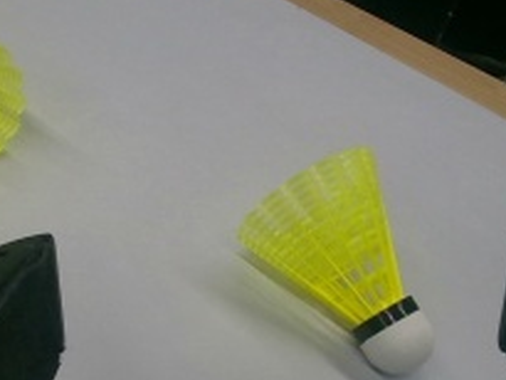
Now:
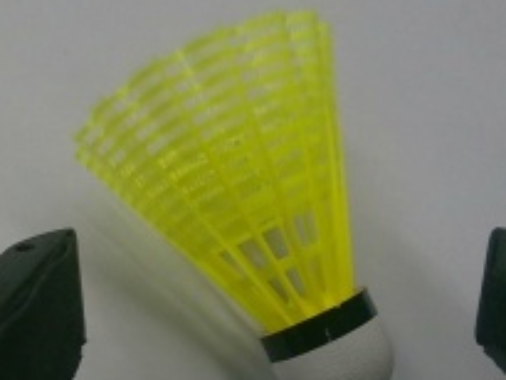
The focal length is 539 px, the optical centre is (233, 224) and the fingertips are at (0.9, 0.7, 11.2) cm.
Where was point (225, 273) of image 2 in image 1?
[330, 290]
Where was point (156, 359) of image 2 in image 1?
[284, 353]
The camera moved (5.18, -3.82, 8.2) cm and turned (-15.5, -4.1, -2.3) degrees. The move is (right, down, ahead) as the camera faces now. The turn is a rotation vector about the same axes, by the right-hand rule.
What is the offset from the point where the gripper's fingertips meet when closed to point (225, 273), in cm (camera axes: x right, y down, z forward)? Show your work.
Match in image 1: (330, 290)
Lens distortion: small
Corrected for the turn = (330, 290) rotated by (15.5, 4.1, 2.3) degrees = (371, 148)
Shift in x = 371 - 225 = 146 px
Pixels from centre = 371 - 233 = 138 px
Depth = (focal length × move right - pixels from centre × move ahead) / shift = (539 × 5.18 - 138 × 8.2) / 146 = (2792.02 - 1131.6) / 146 = 1660.42 / 146 = 11.4 cm
Right of the camera = (x - centre x) × depth / focal length = (225 - 233) × 11.4 / 539 = -0.2 cm
Down from the camera = (y - centre y) × depth / focal length = (273 - 224) × 11.4 / 539 = 1.0 cm
From the fingertips = (right, down, depth) - fingertips = (-0.2, 1.0, 11.4) - (0.9, 0.7, 11.2) = (-1.1, 0.3, 0.2) cm
Would closing now pinch that exact spot? yes
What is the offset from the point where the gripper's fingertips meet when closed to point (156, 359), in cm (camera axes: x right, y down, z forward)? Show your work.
Match in image 1: (284, 353)
Lens distortion: small
Corrected for the turn = (284, 353) rotated by (15.5, 4.1, 2.3) degrees = (319, 208)
Shift in x = 319 - 156 = 163 px
Pixels from centre = 319 - 233 = 86 px
Depth = (focal length × move right - pixels from centre × move ahead) / shift = (539 × 5.18 - 86 × 8.2) / 163 = (2792.02 - 705.2) / 163 = 2086.82 / 163 = 12.8 cm
Right of the camera = (x - centre x) × depth / focal length = (156 - 233) × 12.8 / 539 = -1.8 cm
Down from the camera = (y - centre y) × depth / focal length = (359 - 224) × 12.8 / 539 = 3.2 cm
From the fingertips = (right, down, depth) - fingertips = (-1.8, 3.2, 12.8) - (0.9, 0.7, 11.2) = (-2.7, 2.5, 1.6) cm
Would closing now pinch that exact spot? no
